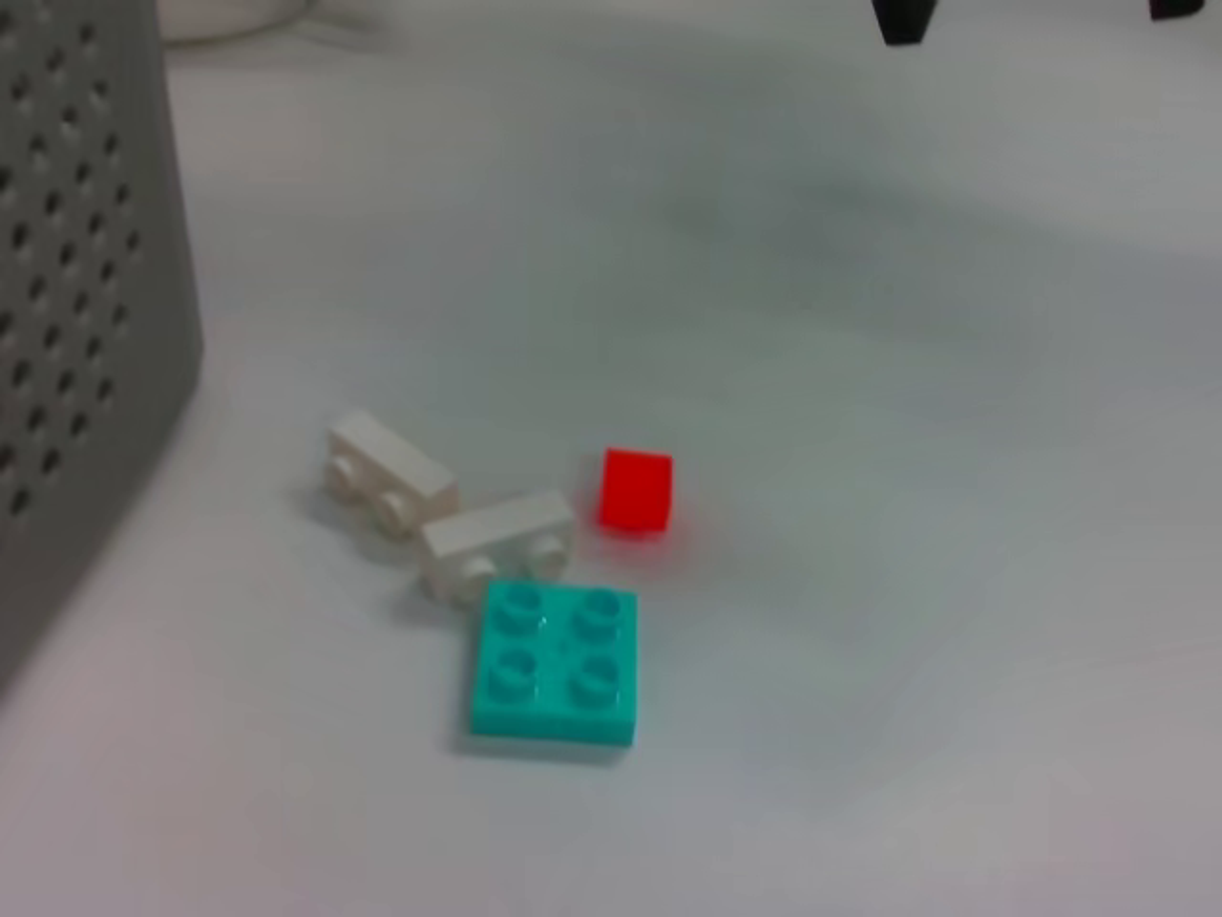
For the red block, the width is 0.6 inches.
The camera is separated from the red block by 10.2 inches.
